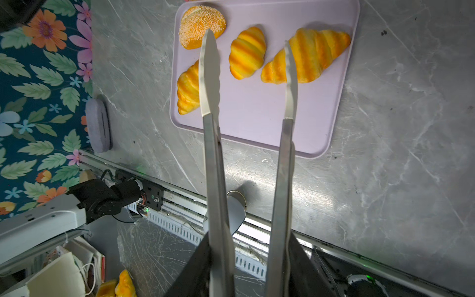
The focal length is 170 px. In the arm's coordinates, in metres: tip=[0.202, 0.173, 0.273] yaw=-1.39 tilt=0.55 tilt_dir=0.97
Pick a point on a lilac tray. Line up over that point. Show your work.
Lilac tray: at (253, 100)
Going straight down, the gripper lands at: (246, 238)
Gap right in the picture ~ -0.095 m (as if seen from straight overhead; perspective puts the point's pixel right of the landing spot)
Gap up in the picture ~ 0.112 m
Picture right, in the arm's axes = (cos(yaw), sin(yaw)) = (cos(-1.39), sin(-1.39)) = (0.180, -0.984)
Picture up, in the arm's axes = (-sin(yaw), cos(yaw)) = (0.984, 0.180)
Move = gap right * picture right + gap up * picture up = -0.095 * (0.180, -0.984) + 0.112 * (0.984, 0.180) = (0.093, 0.114) m
Goal = tip + move = (0.202, 0.173) + (0.093, 0.114) = (0.295, 0.287) m
Distance to move = sqrt(0.093**2 + 0.114**2) = 0.147 m
Lined up already (within 0.02 m)? 0.147 >= 0.02, so no
